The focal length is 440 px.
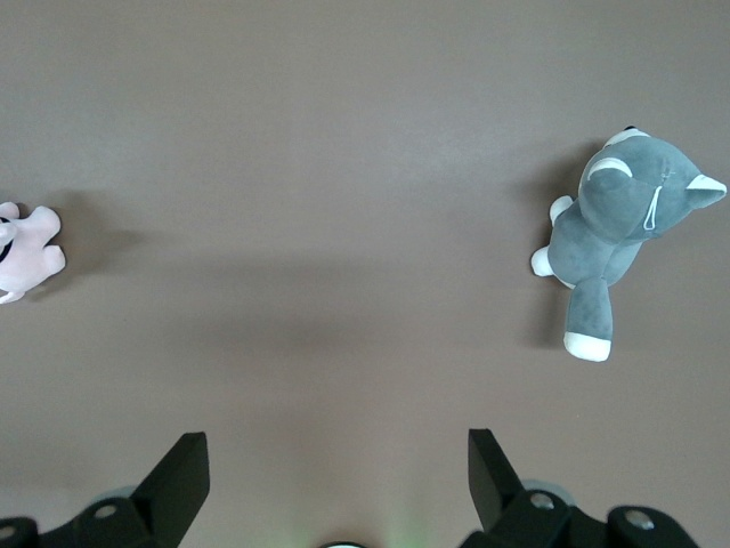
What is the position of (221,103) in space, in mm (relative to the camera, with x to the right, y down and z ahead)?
(-195, -231, 588)

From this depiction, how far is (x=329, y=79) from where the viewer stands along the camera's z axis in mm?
577

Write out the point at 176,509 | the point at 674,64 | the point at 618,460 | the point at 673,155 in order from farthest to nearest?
1. the point at 618,460
2. the point at 674,64
3. the point at 673,155
4. the point at 176,509

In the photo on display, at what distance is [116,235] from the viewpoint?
62.5 centimetres

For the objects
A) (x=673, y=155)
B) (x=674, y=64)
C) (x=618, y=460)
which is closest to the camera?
(x=673, y=155)

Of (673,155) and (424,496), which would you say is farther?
(424,496)

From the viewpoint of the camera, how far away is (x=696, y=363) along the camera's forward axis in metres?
0.627

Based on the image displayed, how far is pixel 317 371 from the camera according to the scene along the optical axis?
65.2cm

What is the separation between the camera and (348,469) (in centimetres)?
68.0

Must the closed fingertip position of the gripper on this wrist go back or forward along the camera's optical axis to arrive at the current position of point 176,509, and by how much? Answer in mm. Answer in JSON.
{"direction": "back", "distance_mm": 38}

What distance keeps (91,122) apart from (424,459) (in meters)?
0.680

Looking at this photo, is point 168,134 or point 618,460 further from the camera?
point 618,460

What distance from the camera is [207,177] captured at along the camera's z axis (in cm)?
60.6

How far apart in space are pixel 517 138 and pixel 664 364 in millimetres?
388

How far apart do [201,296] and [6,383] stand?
0.346 meters

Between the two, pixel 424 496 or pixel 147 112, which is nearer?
pixel 147 112

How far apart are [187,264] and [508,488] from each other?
23.53 inches

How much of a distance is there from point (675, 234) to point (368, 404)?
1.608 ft

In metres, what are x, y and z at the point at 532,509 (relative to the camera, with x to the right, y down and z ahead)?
(0.038, 0.054, 0.101)

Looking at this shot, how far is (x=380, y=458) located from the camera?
0.675m

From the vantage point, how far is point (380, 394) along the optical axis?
0.655 meters

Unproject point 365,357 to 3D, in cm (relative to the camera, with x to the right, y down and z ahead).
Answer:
(-0.3, 12.0, 64.5)

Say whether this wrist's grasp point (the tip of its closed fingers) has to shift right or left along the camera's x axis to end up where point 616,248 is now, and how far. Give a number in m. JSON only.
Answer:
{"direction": "right", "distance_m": 0.298}

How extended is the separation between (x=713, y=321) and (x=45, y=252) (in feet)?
3.071

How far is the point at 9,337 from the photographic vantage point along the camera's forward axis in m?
0.659

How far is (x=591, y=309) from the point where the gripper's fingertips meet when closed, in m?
0.445

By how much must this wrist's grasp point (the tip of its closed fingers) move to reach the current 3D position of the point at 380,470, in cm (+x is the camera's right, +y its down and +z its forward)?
(3.0, 24.1, 51.5)
